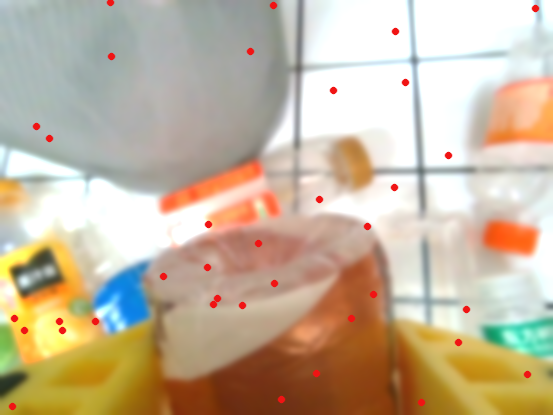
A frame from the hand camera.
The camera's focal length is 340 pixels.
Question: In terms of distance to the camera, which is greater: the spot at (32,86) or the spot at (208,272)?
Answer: spot at (32,86)

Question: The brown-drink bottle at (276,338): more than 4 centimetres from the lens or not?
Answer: yes

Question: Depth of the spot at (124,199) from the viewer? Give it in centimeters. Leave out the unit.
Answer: 31

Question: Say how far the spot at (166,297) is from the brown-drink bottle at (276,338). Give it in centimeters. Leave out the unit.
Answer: 2

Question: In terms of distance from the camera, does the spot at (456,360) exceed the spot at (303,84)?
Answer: no

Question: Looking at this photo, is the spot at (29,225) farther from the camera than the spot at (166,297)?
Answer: yes

